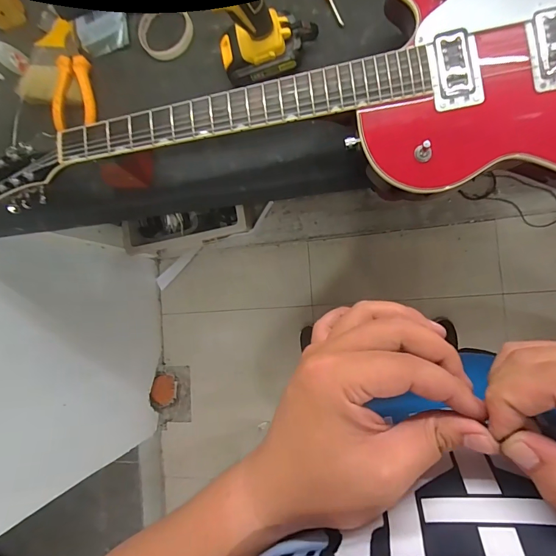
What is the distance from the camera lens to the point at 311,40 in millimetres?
517

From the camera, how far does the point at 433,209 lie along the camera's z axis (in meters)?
1.18

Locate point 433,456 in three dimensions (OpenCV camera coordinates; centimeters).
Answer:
(7.3, 8.3, 16.8)

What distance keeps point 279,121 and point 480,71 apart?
8.70 inches

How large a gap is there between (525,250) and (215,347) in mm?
1096

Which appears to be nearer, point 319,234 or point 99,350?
point 99,350

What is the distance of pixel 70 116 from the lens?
0.57 metres

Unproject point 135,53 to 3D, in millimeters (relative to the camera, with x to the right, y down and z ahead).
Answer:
(-228, -358, 574)

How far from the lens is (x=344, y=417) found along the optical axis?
163mm

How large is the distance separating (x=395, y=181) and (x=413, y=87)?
0.331 ft

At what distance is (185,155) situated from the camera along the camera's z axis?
21.32 inches

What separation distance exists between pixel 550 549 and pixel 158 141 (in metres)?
0.48

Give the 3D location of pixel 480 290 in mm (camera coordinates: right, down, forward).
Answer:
(656, 41, 1165)

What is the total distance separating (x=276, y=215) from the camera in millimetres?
1279

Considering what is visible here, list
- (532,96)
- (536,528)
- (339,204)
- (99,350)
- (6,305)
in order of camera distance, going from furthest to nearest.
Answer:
(339,204), (99,350), (6,305), (532,96), (536,528)

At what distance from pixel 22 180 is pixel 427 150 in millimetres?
533

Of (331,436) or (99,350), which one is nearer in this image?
(331,436)

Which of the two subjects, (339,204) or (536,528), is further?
(339,204)

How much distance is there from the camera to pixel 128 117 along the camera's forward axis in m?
0.45

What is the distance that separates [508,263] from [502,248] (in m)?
0.05

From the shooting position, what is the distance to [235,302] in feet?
4.37

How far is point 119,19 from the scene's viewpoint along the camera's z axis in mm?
579

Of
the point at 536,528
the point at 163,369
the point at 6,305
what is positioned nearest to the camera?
the point at 536,528
